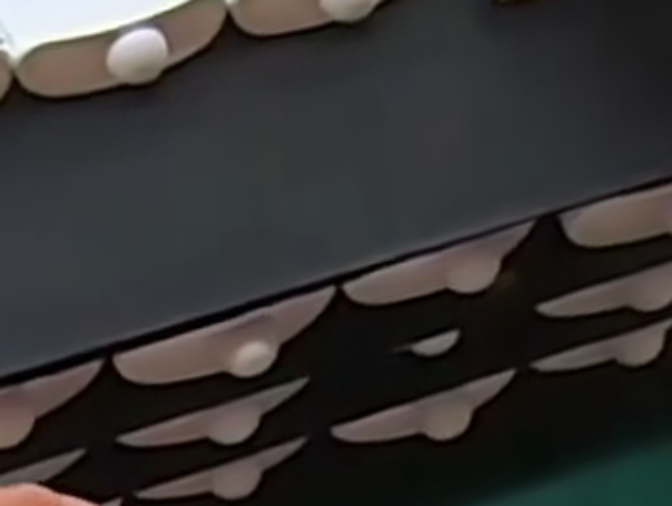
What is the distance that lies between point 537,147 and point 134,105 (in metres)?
0.11

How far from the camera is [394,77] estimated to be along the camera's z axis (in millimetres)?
404

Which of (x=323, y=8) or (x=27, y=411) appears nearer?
(x=27, y=411)

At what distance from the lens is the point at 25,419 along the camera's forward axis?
0.35 meters

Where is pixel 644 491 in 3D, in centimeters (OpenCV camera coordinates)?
(8.4, 6.5, 41.4)

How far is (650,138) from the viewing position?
398mm

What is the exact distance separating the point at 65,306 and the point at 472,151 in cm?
11.1

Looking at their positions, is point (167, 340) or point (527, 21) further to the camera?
point (527, 21)

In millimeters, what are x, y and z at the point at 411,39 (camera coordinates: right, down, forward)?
(20, -58, 412)

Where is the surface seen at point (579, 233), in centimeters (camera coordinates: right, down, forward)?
(6.2, -0.5, 39.1)

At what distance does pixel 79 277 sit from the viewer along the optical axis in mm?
370

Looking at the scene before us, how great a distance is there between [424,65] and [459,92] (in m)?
0.01

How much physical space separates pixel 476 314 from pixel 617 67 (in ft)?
0.25

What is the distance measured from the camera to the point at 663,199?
1.282 ft

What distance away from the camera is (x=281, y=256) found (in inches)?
14.73

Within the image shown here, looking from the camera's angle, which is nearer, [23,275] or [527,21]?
[23,275]

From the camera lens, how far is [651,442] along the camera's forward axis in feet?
1.39

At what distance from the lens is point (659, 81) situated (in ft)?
1.35

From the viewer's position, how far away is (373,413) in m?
0.41

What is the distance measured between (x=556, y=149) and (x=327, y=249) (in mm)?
67

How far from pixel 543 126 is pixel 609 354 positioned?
74 mm
